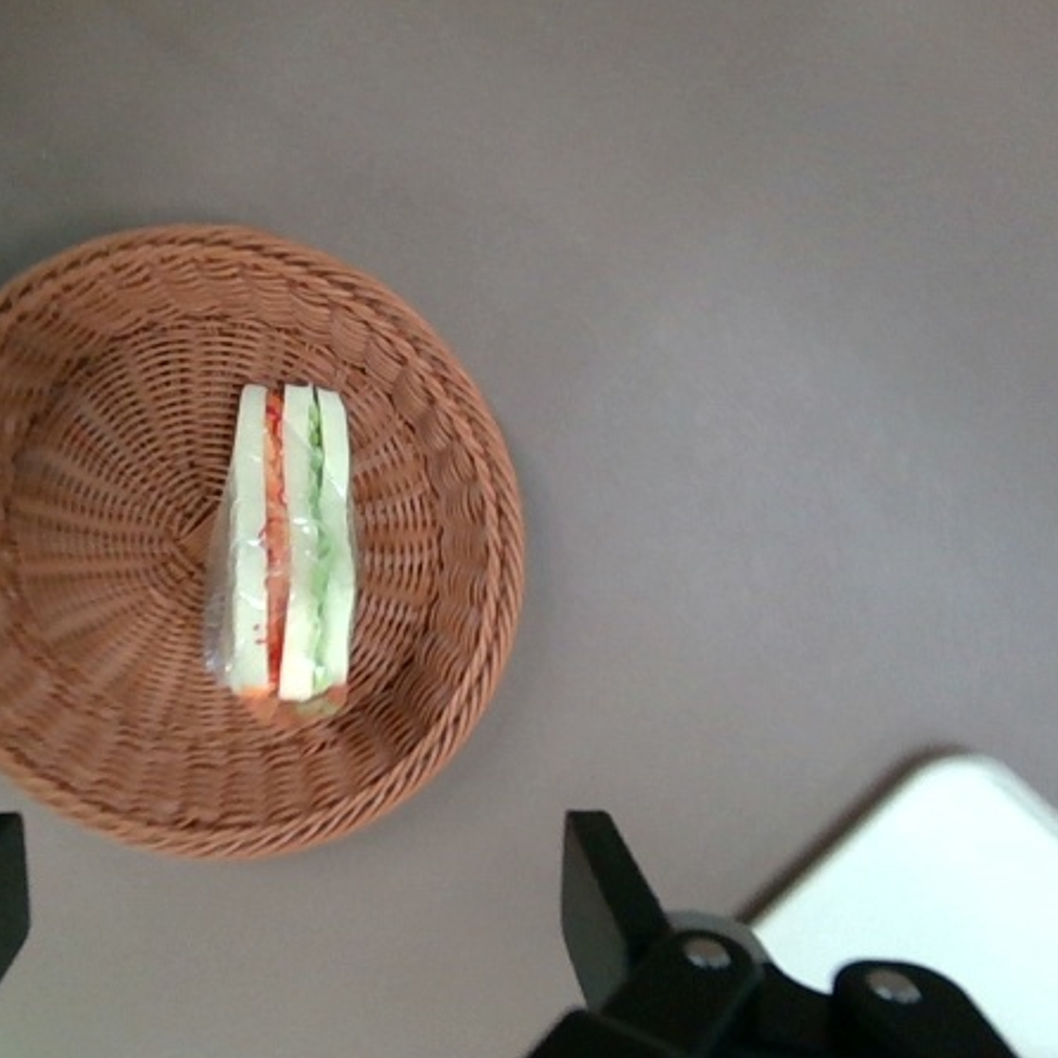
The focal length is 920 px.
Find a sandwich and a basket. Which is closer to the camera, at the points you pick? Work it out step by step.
Sandwich: pixel (288, 544), depth ≈ 37.3 cm
Basket: pixel (48, 534), depth ≈ 46.0 cm
Compare the depths: 37.3 < 46.0
Closer: sandwich
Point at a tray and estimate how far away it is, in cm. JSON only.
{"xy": [985, 890], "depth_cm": 47.9}
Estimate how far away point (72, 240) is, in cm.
44.8
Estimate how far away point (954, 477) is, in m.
0.45
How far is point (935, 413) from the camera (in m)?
0.44
